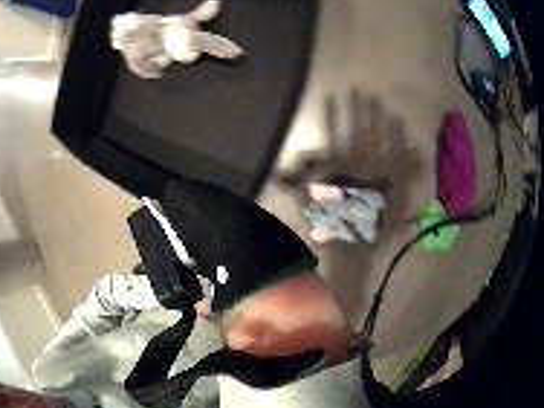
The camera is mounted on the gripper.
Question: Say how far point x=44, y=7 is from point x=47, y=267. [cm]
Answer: 279.7 centimeters

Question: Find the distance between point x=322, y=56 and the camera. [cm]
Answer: 29.9 centimeters

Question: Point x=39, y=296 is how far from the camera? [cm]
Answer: 161.3 centimeters

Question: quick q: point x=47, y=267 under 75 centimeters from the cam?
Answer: No

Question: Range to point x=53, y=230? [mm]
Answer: 1497 millimeters

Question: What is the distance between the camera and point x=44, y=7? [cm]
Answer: 64.4 centimeters

